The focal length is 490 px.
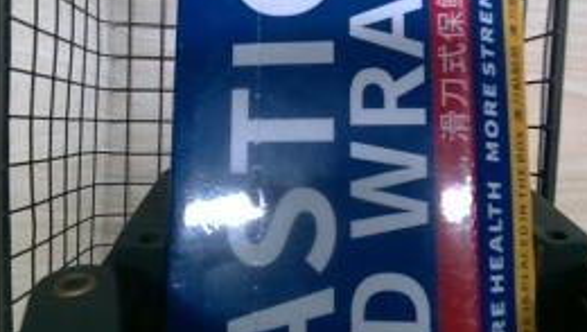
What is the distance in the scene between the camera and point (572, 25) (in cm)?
21.2

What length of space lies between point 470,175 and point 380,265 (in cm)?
1.8

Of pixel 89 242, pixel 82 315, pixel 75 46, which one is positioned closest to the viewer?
pixel 82 315

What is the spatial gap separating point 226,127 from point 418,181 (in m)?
0.03

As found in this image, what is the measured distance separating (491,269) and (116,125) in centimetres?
17.0

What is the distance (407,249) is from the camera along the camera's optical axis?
6.7 cm

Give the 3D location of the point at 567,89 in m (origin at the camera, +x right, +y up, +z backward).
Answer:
(0.120, 0.034, -0.215)

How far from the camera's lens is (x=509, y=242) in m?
0.07

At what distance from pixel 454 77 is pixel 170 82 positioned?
6.04 inches

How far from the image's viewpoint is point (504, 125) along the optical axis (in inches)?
2.69

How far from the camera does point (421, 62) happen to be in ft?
0.23

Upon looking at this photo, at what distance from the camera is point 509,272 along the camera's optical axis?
6.6 cm

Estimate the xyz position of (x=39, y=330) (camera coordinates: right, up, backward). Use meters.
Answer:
(-0.032, -0.021, -0.061)

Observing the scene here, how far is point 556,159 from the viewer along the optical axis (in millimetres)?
133

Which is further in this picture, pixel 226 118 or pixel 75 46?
pixel 75 46

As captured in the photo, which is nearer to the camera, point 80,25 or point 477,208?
point 477,208

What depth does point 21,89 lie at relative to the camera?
19.6 cm

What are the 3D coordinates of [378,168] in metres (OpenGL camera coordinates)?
(0.012, 0.000, -0.068)

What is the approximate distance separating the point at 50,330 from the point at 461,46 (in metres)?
0.07

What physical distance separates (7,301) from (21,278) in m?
0.08

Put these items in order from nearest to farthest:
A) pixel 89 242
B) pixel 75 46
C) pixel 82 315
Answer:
pixel 82 315
pixel 75 46
pixel 89 242

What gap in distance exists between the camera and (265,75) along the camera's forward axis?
2.76 inches

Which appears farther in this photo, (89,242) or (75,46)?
(89,242)
